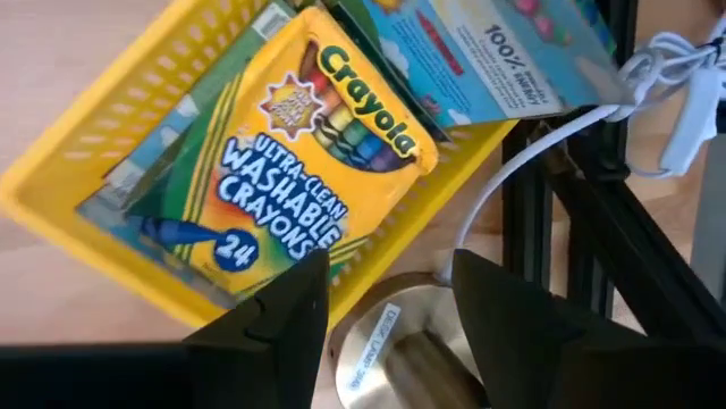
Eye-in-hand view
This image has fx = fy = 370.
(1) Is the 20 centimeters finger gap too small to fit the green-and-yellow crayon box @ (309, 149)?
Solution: No
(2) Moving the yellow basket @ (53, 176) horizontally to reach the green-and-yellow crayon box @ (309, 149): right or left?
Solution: Right
